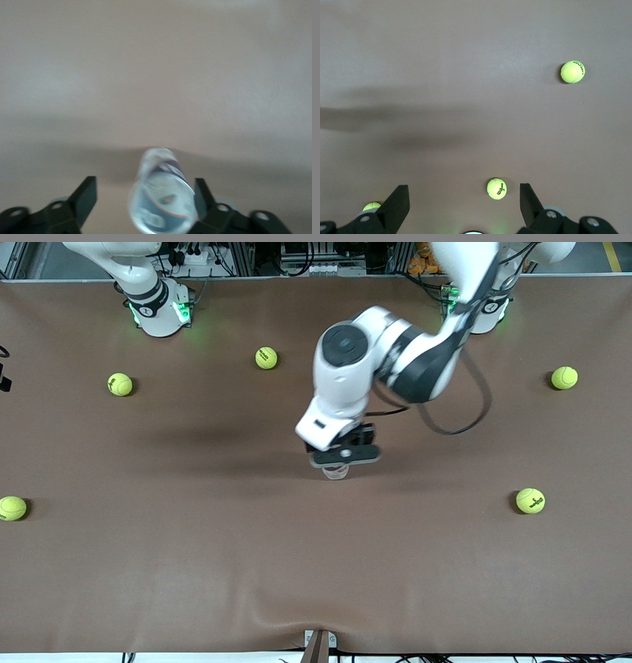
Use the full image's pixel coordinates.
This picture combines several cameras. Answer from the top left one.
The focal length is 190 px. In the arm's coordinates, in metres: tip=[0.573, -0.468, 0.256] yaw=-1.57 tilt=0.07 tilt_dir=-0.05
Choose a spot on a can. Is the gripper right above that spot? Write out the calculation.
Can: at (164, 199)
Going straight down, the gripper lands at: (152, 145)
Gap right in the image ≈ 0.017 m
Gap up in the image ≈ -0.035 m
Image right, in the arm's axes = (cos(yaw), sin(yaw)) = (cos(-1.57), sin(-1.57)) = (0.001, -1.000)
Image up, in the arm's axes = (-sin(yaw), cos(yaw)) = (1.000, 0.001)
Move = gap right × image right + gap up × image up = 0.017 × (0.001, -1.000) + (-0.035) × (1.000, 0.001) = (-0.035, -0.017) m
Goal = tip + move = (0.573, -0.468) + (-0.035, -0.017) = (0.538, -0.485) m
Length of the move = √((-0.035)² + (-0.017)²) = 0.039 m
Lined up (within 0.02 m)? 0.039 ≥ 0.02, so no
